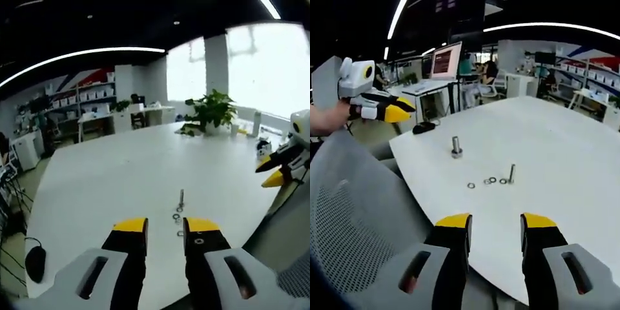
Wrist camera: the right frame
How far do you reckon the slim threaded stud at pixel (512, 173) is from the white table at pixel (578, 161), in cm?
=> 28 centimeters
I need to know if the thicker bolt at pixel (457, 147) is closer than 31 centimeters to the camera.
=> no
In terms of distance to the camera, which is greater: the spot at pixel (556, 101) or the white table at pixel (578, 161)?
=> the spot at pixel (556, 101)
distance from camera to the spot at pixel (391, 70), in cm?
=> 411 centimeters
Quick one: depth of the slim threaded stud at pixel (512, 173), in cm?
=> 31 centimeters
How far from the camera would you say the spot at pixel (377, 137) is, in cm?
=> 245 centimeters
